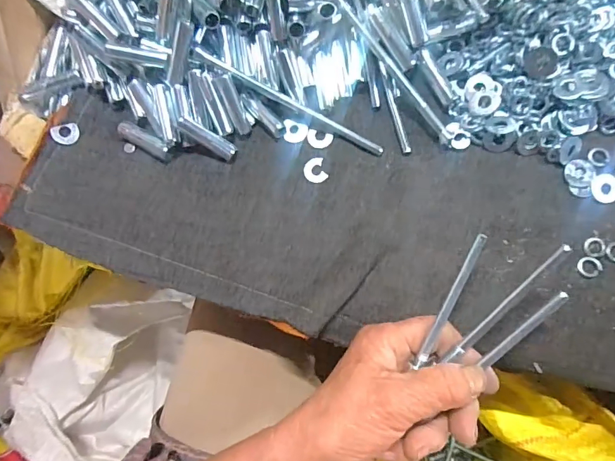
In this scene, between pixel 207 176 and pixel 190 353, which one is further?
pixel 190 353

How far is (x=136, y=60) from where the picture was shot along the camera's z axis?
0.980 feet

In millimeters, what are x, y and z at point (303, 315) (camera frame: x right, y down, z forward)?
(-3, 54, 267)

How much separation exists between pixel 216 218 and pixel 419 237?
141 mm

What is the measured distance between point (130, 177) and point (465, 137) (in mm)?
243

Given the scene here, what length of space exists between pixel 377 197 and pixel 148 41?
19.8 centimetres

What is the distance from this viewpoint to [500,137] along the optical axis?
284mm

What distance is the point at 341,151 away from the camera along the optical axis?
0.299 metres

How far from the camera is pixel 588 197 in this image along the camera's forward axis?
28.0 cm

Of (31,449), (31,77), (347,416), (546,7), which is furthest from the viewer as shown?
(31,449)

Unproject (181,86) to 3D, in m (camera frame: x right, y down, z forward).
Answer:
(-0.091, -0.103, 0.298)

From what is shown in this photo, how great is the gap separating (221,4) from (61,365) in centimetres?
61.5

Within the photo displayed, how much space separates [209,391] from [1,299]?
0.447 meters

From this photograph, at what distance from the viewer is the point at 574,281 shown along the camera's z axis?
27.3cm

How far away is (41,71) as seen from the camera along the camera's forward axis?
31.9 cm

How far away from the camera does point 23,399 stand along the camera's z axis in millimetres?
647

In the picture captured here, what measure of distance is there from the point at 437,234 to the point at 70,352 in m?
0.626

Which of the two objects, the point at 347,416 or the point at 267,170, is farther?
the point at 267,170

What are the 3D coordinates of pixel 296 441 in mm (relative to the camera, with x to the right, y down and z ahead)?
(-6, 114, 226)

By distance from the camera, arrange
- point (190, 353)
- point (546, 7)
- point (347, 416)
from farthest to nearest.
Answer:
point (190, 353) → point (546, 7) → point (347, 416)

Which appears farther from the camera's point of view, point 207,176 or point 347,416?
point 207,176

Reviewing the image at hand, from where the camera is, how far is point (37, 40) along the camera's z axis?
0.314 metres

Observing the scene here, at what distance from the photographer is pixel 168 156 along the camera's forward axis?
30.6cm
